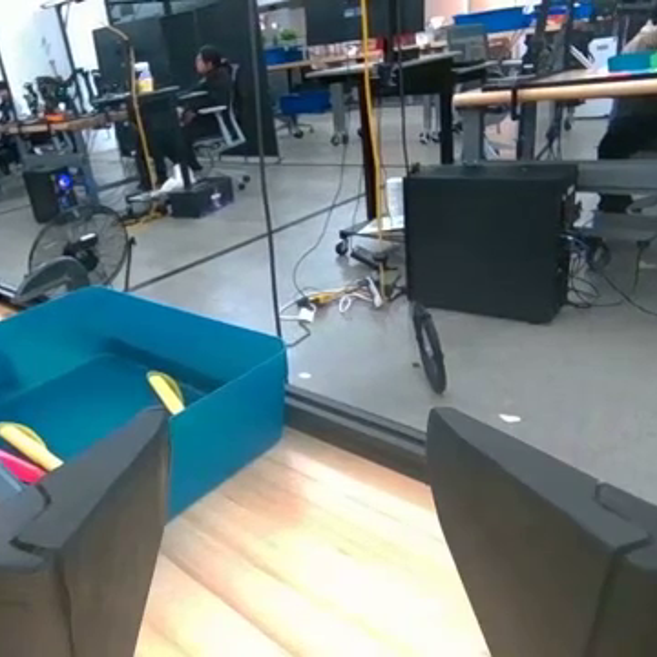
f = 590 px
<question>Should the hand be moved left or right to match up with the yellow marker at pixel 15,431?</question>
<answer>left</answer>
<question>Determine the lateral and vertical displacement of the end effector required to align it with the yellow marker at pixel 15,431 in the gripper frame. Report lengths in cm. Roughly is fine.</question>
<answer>left: 17 / down: 15</answer>
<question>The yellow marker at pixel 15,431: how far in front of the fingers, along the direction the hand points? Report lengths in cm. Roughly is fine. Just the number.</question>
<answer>26</answer>
